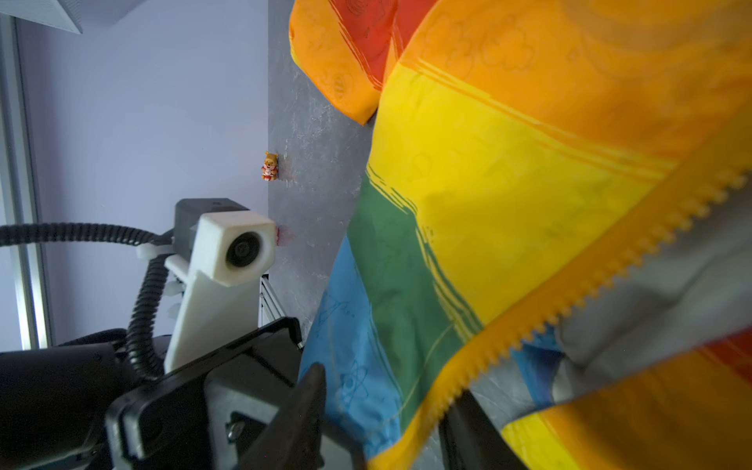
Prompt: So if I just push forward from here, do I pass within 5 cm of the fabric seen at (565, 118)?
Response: no

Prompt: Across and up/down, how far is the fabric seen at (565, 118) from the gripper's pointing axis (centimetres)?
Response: 5.3 cm right / 8.0 cm up

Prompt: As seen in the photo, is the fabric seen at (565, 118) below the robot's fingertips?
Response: no

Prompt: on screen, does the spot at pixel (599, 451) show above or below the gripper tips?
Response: below

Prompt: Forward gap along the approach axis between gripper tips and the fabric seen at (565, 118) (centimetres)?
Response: 1.5 cm

